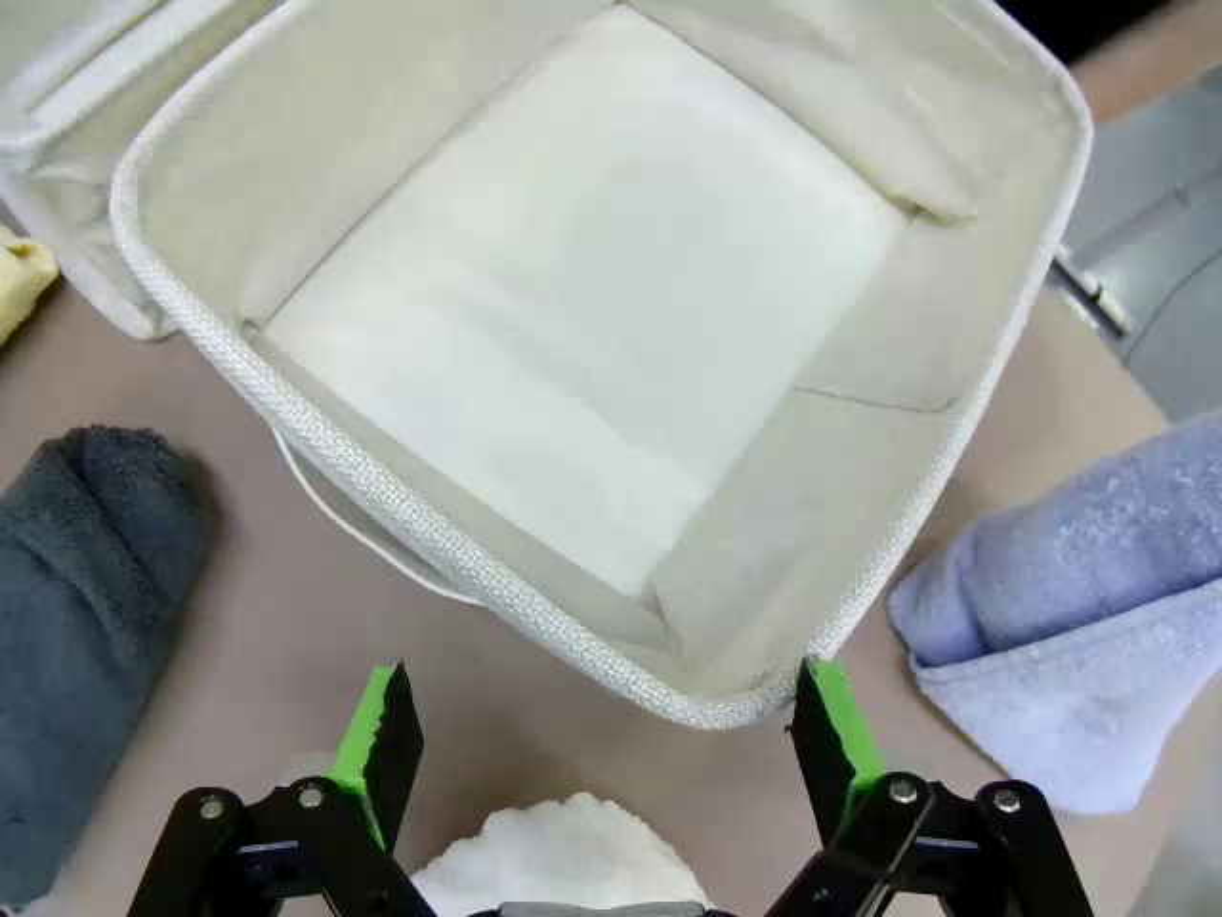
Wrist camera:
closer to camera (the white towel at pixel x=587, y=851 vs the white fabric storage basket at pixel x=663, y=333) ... the white towel
